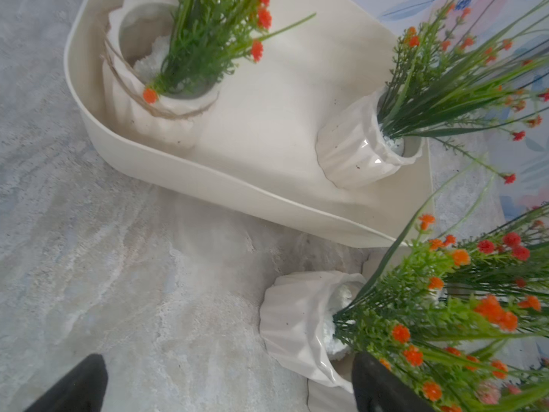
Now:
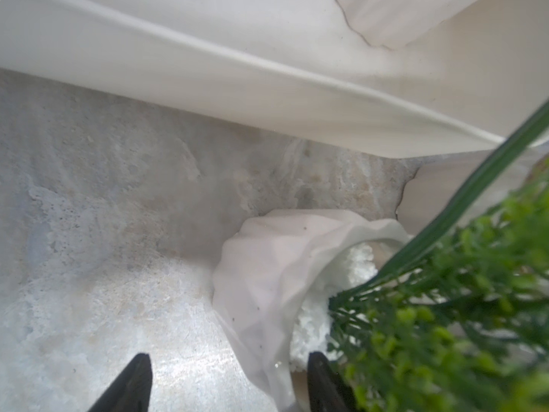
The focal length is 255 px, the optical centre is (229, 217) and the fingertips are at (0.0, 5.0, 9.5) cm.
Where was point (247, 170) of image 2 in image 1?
[277, 248]
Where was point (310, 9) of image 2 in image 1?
[307, 168]
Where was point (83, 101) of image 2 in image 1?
[200, 206]
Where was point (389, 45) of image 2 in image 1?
[347, 187]
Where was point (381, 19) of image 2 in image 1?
[345, 177]
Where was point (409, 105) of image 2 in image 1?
[359, 225]
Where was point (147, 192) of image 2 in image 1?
[226, 256]
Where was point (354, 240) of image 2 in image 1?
[344, 281]
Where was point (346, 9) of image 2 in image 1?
[325, 170]
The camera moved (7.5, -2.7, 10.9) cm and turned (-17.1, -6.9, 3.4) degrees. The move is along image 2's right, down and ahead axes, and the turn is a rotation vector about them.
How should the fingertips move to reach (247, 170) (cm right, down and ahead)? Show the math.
Match in image 1: (277, 248)
Lens distortion: small
With the camera's turn undone = (277, 248) rotated by (17.1, 6.9, -3.4) degrees = (310, 167)
Shift in x = 310 - 247 = 63 px
Pixels from centre = 310 - 229 = 81 px
Depth = (focal length · move right - pixels from centre · move ahead) / shift = (255 · 7.5 - 81 · 10.9) / 63 = (1912.5 - 882.9) / 63 = 1029.6 / 63 = 16.3 cm
Right of the camera ≈ 1.1 cm
Down from the camera ≈ -2.8 cm
From the fingertips = (right, down, depth) - fingertips = (1.1, -2.8, 16.3) - (0.0, 5.0, 9.5) = (1.1, -7.8, 6.8) cm
Is that point where the fingertips would close? no
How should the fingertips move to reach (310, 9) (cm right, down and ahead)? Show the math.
Match in image 1: (307, 168)
Lens distortion: small, but non-square pixels can throw off triangulation
Depth by eye ≈ 16.5 cm
Right of the camera ≈ 5.2 cm
Down from the camera ≈ -12.7 cm
From the fingertips = (right, down, depth) - fingertips = (5.2, -12.7, 16.5) - (0.0, 5.0, 9.5) = (5.2, -17.7, 7.0) cm
Is that point where the fingertips would close? no
